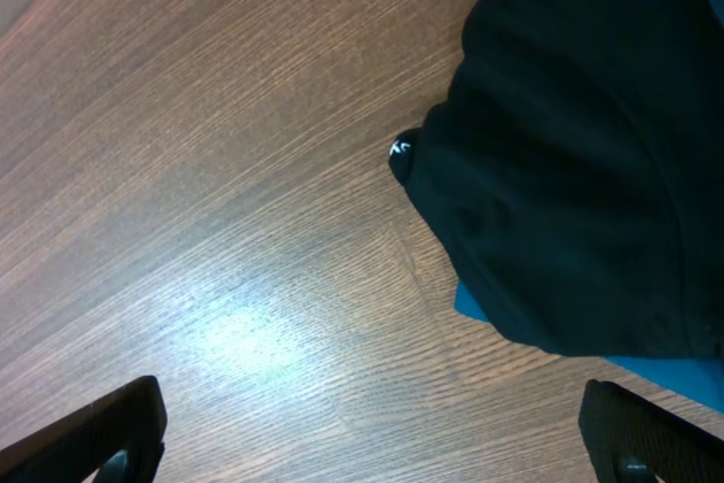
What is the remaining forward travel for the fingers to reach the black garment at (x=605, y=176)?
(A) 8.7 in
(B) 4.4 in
B
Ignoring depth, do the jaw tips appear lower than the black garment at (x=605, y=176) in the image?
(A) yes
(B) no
A
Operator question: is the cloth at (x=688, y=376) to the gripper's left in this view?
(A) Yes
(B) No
B
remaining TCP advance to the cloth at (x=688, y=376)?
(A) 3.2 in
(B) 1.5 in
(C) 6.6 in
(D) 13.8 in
A
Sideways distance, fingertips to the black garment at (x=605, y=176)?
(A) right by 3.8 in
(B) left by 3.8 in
A
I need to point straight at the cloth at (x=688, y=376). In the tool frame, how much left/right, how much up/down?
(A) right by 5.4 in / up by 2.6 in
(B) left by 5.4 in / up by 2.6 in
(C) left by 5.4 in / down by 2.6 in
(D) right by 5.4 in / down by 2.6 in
D
